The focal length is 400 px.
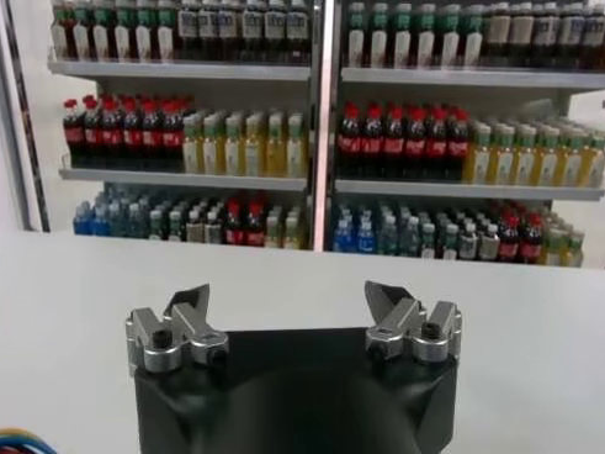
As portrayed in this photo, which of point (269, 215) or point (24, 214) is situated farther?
point (24, 214)

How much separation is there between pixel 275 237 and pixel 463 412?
115.7cm

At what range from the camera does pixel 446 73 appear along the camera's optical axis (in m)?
1.249

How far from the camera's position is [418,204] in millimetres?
1599

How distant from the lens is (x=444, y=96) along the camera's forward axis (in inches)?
60.64

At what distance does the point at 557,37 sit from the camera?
1235 mm

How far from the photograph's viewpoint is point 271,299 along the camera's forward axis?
0.463 m

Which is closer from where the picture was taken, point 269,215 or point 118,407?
point 118,407

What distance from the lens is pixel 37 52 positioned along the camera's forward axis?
6.247 ft

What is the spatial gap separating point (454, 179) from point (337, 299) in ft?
3.401

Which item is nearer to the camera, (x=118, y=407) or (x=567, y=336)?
(x=118, y=407)

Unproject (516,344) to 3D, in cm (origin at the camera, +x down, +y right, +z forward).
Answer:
(12.0, 21.8, 41.0)

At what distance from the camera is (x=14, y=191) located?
206.9 centimetres

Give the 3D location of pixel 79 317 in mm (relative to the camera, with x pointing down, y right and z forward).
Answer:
(93, -231, 411)

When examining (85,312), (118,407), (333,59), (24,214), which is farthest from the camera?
(24,214)

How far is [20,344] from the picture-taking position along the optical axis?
36.6cm

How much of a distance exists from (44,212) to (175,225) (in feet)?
1.484

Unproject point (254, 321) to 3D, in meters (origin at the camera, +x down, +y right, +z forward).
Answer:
(0.099, -0.051, 0.422)

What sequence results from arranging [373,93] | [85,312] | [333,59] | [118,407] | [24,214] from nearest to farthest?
[118,407]
[85,312]
[333,59]
[373,93]
[24,214]

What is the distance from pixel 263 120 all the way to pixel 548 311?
1122mm

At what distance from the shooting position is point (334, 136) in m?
1.243

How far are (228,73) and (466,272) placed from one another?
3.356 ft

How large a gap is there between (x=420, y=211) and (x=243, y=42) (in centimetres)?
86.4
